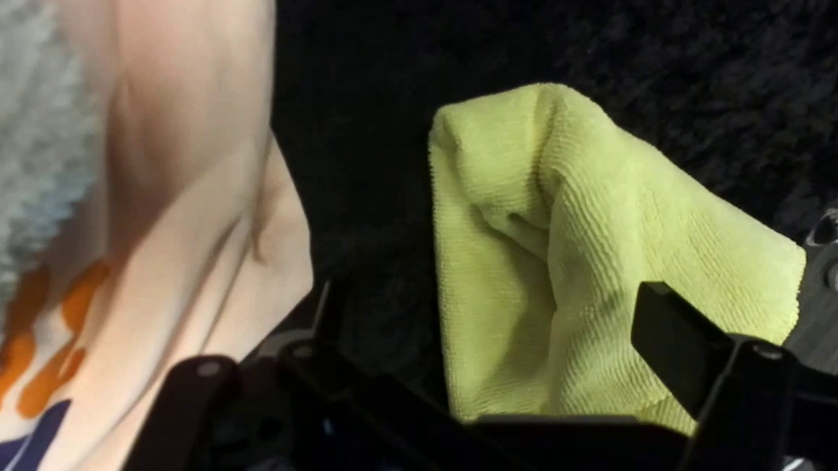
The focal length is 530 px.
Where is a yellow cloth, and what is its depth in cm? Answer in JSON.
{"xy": [603, 238], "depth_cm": 17.5}
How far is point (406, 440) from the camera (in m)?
0.082
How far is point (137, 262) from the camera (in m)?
0.138
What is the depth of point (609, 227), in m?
0.174
